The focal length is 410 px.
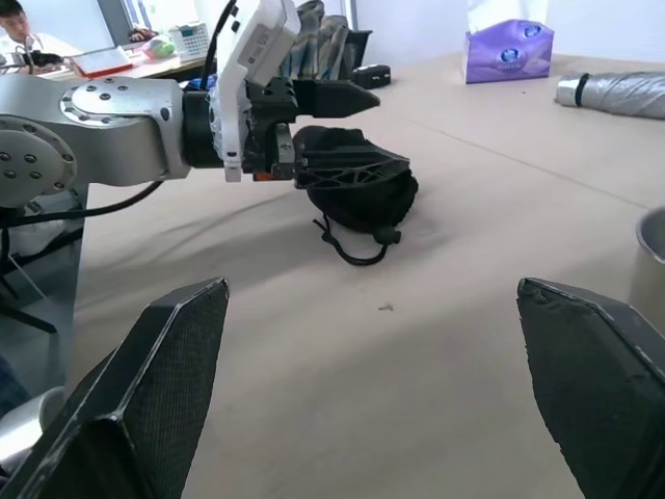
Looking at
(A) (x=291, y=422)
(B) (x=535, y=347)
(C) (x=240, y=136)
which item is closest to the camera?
(B) (x=535, y=347)

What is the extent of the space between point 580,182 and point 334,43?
83.3 centimetres

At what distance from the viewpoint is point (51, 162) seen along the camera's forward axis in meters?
0.247

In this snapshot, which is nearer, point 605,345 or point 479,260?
point 605,345

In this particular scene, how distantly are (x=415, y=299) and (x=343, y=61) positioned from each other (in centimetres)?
90.2

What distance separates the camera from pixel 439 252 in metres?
0.284

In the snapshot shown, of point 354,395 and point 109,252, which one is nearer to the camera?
point 354,395

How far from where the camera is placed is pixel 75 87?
0.261 m

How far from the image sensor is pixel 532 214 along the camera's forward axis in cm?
30.3

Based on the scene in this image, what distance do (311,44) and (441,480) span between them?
3.504ft

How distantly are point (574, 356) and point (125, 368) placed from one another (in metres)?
0.078

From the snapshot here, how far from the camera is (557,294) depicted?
8.3cm

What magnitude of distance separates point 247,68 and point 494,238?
0.641 ft

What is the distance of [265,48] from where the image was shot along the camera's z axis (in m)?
0.226

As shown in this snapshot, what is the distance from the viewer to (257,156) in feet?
0.916

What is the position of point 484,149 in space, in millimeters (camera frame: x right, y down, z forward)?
(160, -103, 413)

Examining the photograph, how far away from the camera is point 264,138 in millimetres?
275

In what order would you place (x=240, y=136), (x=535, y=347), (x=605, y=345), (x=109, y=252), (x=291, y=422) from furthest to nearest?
(x=109, y=252), (x=240, y=136), (x=291, y=422), (x=535, y=347), (x=605, y=345)

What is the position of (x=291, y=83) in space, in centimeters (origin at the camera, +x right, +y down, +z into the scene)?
(-2.4, -11.6, 28.4)

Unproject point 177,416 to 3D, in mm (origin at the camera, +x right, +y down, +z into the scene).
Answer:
(-25, 28, 70)

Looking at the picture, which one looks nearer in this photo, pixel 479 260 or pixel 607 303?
pixel 607 303

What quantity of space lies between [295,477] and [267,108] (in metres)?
0.208

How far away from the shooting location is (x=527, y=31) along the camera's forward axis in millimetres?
559
